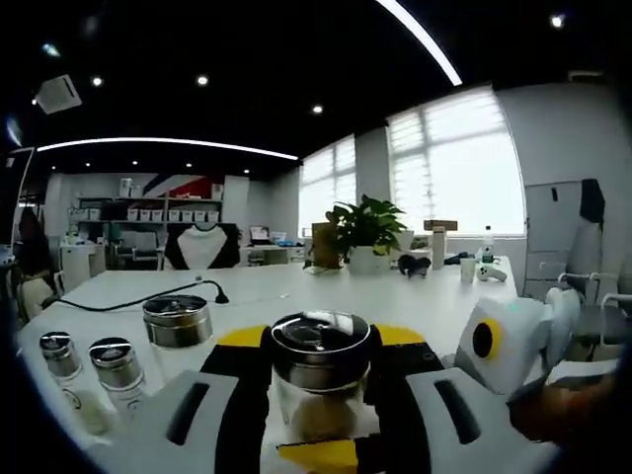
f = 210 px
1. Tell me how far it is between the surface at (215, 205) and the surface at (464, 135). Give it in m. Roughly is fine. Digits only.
5.2
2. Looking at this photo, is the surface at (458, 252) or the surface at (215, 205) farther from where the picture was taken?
surface at (215, 205)
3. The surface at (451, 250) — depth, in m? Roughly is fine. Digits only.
1.9
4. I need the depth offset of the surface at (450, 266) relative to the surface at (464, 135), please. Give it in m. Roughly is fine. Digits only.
-0.8
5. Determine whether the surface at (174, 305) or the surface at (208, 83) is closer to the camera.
surface at (174, 305)
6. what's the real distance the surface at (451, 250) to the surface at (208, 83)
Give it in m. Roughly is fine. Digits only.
3.7
